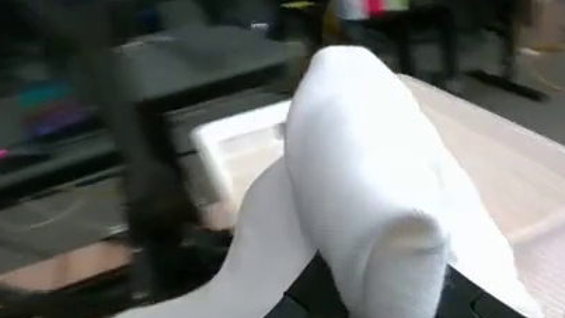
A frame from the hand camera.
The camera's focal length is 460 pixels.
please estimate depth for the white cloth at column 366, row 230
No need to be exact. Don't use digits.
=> seven centimetres
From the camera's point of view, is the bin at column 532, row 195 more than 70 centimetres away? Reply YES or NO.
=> NO
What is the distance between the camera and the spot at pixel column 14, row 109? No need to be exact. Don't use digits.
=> one hundred twenty-five centimetres
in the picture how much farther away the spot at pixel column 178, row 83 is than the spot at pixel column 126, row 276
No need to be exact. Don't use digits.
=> thirty-eight centimetres
